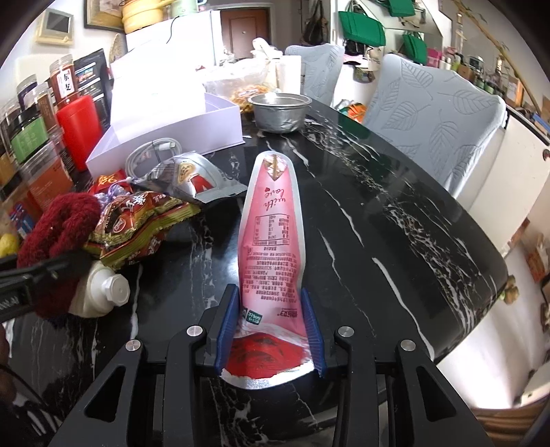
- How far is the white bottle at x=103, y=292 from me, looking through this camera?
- 105 mm
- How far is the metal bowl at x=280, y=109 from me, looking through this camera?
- 259 mm
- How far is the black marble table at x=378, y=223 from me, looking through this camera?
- 173 mm
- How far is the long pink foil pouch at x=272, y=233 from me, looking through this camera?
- 123 mm
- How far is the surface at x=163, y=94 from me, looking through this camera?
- 351 mm
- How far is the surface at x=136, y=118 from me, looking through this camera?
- 336 mm
